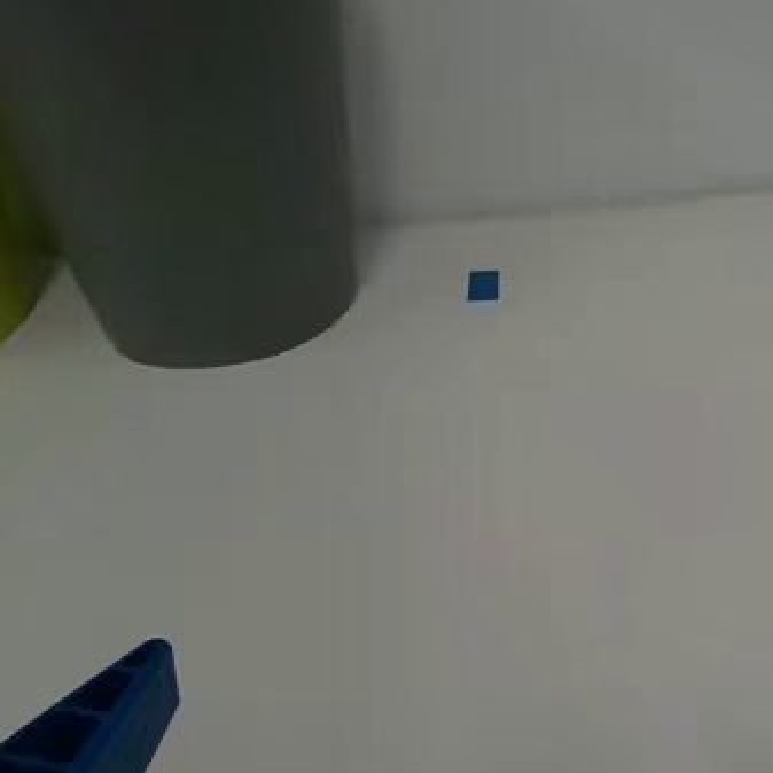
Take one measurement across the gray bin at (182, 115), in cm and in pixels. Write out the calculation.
Actual size: about 15.9 cm
Opposite edges: (15, 135), (342, 115)
Apparent size = sqrt((342 - 15)^2 + (135 - 115)^2) = 328 px
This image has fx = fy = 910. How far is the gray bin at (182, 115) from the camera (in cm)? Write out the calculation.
Depth = focal length * actual size / apparent size = 910 * 15.9 / 328 = 44.1 cm
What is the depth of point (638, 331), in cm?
49.9
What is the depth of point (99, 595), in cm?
36.1
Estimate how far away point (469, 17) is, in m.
0.568
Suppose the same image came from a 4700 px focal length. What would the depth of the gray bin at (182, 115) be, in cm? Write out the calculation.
Depth = focal length * actual size / apparent size = 4700 * 15.9 / 328 = 227.8 cm
